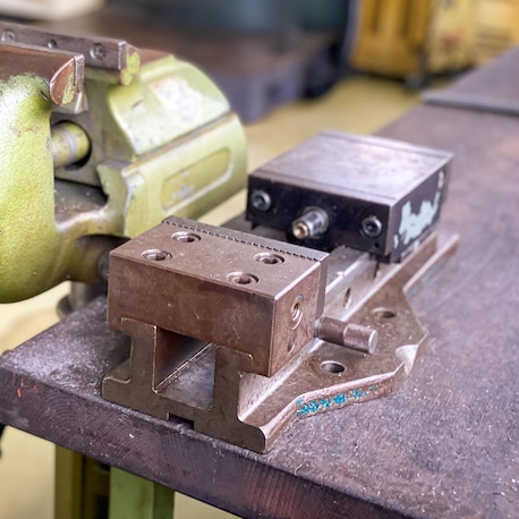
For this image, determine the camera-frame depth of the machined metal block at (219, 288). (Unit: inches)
about 37.6 in
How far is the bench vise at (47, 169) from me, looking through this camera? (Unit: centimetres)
about 108.0 cm
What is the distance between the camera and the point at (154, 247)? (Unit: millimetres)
about 1010 mm
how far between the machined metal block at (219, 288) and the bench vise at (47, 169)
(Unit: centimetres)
about 19.4 cm
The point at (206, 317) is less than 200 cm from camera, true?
yes
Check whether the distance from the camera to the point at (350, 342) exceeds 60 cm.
yes
